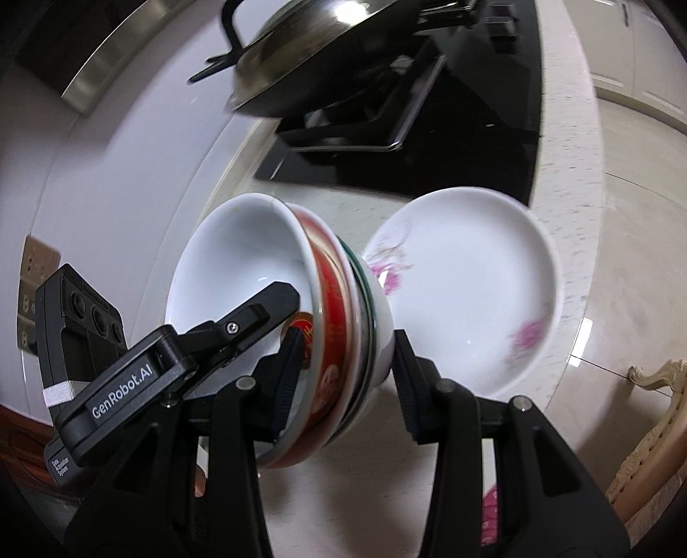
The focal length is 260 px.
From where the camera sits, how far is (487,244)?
6.78 inches

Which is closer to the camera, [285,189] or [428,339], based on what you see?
[428,339]

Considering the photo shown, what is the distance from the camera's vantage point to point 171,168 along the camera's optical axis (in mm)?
373

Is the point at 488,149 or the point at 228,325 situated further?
the point at 488,149

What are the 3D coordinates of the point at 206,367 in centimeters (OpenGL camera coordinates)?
(-6.6, -4.2, -10.5)

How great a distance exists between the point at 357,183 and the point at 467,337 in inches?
8.16

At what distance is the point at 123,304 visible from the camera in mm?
364

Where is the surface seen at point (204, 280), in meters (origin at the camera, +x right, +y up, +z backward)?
(-0.090, -0.001, -0.148)

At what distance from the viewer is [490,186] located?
0.654 feet

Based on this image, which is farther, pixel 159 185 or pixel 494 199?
pixel 159 185

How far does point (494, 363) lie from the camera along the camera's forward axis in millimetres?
148

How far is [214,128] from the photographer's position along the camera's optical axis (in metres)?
0.402

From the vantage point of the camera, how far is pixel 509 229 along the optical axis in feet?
0.520

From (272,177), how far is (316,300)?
38.7cm

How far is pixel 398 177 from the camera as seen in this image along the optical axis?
10.24 inches

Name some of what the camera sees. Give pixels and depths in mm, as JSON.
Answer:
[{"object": "white plate", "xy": [468, 288], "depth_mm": 178}]

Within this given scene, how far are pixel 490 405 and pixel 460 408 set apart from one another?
0.016 m

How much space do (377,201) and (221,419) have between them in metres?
0.252
